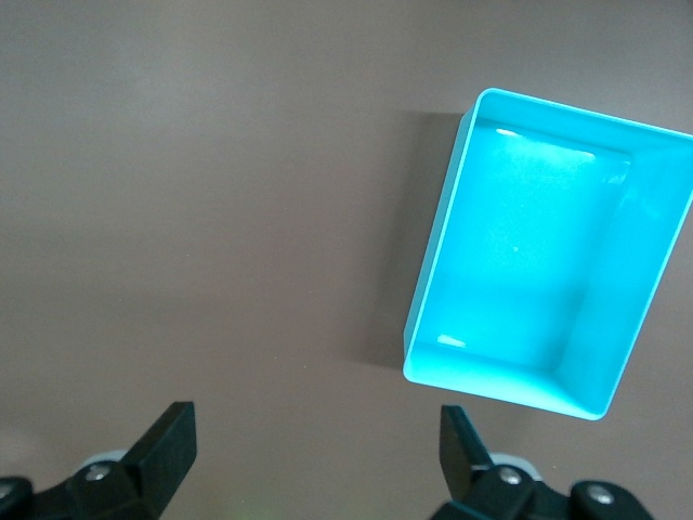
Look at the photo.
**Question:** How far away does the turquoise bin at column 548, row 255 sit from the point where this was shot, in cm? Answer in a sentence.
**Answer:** The turquoise bin at column 548, row 255 has a depth from the camera of 54.1 cm.

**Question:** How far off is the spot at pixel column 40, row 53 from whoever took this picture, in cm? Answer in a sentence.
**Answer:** The image puts the spot at pixel column 40, row 53 at a depth of 49.8 cm.

